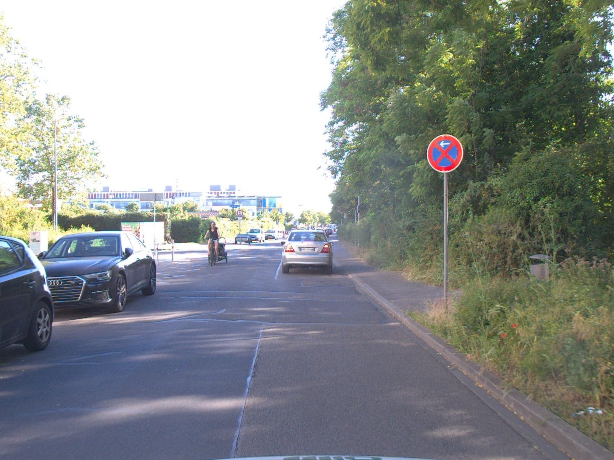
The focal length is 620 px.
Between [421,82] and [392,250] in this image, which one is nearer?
[421,82]

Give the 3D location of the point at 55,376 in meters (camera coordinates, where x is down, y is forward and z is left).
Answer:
(1.45, 6.41, 2.61)

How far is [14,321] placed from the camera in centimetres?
713

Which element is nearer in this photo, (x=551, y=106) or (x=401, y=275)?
(x=401, y=275)

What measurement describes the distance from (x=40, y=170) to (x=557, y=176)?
39824mm

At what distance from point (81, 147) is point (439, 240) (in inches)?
1534

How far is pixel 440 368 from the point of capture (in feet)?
22.6

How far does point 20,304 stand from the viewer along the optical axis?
7193mm

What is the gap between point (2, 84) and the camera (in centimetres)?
3610

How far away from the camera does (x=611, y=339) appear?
5.28 metres

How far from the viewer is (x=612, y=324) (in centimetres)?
570

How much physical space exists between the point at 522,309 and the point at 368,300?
6.77 m

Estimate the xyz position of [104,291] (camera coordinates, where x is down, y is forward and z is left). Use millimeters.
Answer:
(1023, 10817, 3545)

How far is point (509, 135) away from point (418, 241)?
14.1 ft

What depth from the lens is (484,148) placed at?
59.3ft

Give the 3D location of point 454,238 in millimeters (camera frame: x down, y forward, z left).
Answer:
(198, 15575, -3695)

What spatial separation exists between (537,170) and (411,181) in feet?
20.8

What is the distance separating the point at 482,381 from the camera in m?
6.32

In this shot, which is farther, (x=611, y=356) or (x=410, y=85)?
(x=410, y=85)

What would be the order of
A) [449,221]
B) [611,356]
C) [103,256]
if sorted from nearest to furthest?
[611,356] < [103,256] < [449,221]

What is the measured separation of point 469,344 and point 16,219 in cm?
2896

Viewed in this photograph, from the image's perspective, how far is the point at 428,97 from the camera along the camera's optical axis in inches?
660

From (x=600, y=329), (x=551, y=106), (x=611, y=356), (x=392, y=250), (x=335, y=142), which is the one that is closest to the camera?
(x=611, y=356)
